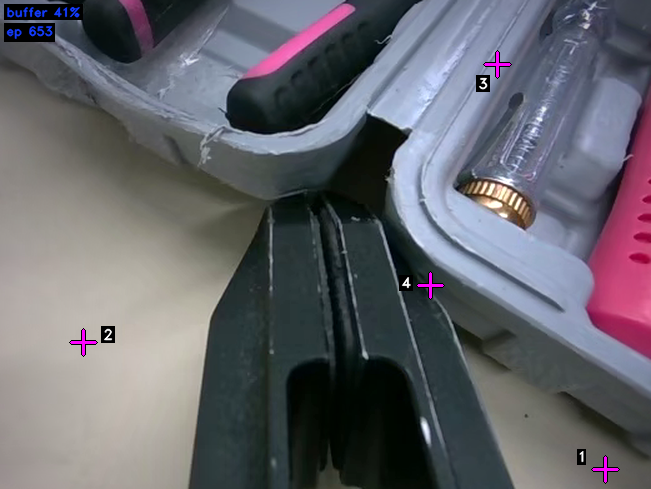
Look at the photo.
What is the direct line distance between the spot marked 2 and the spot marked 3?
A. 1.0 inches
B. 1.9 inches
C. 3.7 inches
C

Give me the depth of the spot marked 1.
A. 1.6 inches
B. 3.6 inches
B

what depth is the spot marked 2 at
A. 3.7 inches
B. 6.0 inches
A

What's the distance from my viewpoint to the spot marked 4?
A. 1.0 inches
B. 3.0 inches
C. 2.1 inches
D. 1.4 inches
B

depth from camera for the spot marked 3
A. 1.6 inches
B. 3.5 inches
B

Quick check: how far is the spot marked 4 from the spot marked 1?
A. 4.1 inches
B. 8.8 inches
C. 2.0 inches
C

